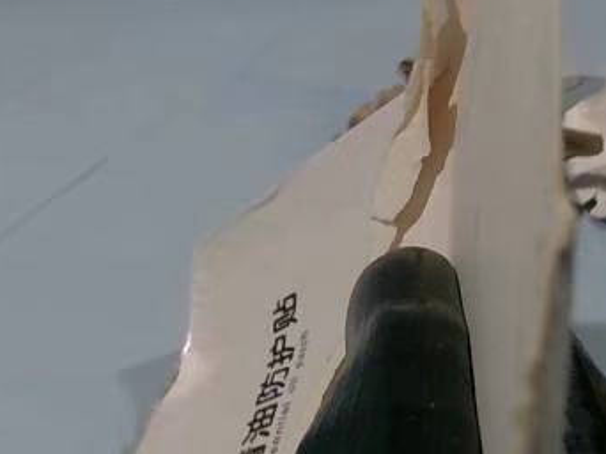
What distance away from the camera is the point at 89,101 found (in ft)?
1.301

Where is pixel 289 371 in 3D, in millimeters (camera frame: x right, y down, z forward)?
(-2, 26, 130)

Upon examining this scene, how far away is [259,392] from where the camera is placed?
135mm

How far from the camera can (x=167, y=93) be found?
0.394m

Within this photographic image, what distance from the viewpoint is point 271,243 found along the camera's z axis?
0.171 meters

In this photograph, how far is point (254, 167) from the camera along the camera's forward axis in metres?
0.310

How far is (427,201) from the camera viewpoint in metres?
0.133

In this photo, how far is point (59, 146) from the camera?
353mm

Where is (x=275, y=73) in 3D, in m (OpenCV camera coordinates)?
(-0.014, -0.085, 0.405)

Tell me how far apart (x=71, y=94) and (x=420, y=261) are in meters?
0.352

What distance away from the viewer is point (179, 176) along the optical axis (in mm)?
311

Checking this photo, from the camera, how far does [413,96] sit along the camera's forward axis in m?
0.150

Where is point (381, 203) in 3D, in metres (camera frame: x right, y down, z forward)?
(0.016, -0.005, 0.141)
